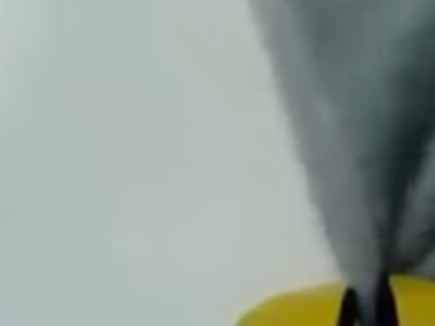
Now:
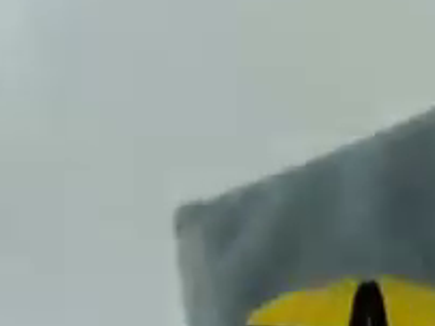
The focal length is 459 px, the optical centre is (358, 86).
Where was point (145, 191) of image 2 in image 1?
[115, 17]
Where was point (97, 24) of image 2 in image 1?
out of view
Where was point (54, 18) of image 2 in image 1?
out of view
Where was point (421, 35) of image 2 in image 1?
out of view
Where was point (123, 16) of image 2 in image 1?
out of view
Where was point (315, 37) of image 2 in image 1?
out of view
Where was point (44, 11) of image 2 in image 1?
out of view
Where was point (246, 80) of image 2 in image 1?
out of view
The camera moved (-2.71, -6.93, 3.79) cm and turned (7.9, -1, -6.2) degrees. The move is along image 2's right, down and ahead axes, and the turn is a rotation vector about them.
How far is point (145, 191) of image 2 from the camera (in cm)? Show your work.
Same point in image 1: (115, 17)
Lens distortion: too large to triangulate
Depth ≈ 19.3 cm
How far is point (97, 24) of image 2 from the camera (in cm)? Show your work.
Same point in image 1: out of view, so can't triangulate
Depth ≈ 29.7 cm
